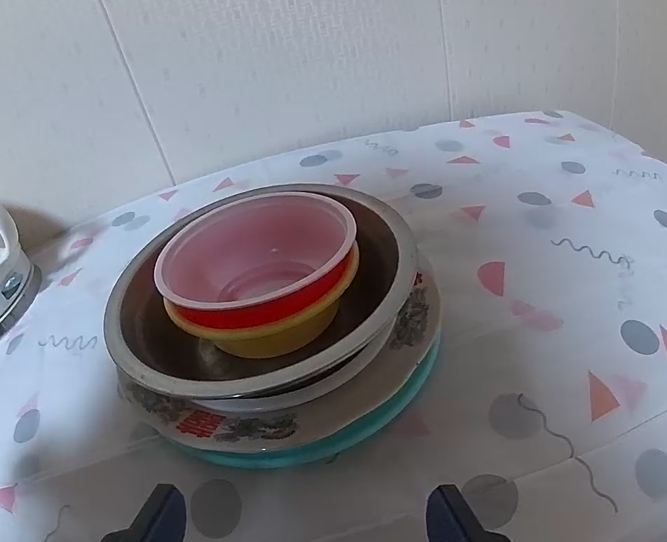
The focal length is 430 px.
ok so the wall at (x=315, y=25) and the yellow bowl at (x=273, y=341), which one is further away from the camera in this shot The wall.
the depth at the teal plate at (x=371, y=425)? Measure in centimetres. About 19.6 cm.
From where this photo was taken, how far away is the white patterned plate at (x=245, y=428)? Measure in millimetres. About 190 mm.
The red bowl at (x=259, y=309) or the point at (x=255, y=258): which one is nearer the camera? The red bowl at (x=259, y=309).
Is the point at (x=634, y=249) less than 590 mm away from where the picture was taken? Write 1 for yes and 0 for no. 1
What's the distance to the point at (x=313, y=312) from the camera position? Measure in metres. About 0.206 m.
